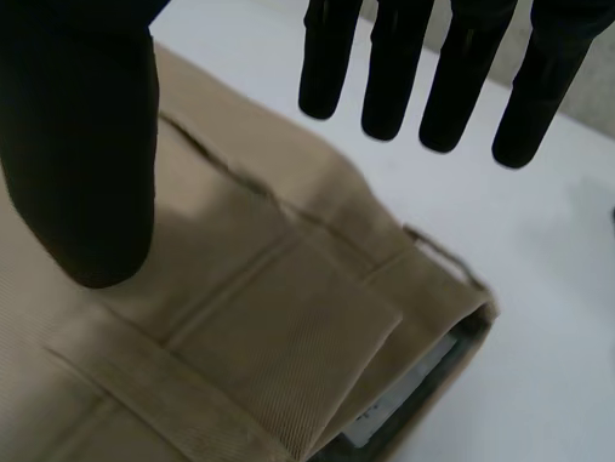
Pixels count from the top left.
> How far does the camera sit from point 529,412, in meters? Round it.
0.20 meters
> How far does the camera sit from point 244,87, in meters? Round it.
0.37 meters
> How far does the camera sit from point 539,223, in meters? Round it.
0.33 meters
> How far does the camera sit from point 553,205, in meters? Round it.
0.36 meters
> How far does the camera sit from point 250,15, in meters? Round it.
0.51 meters
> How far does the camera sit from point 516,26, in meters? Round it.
0.57 meters
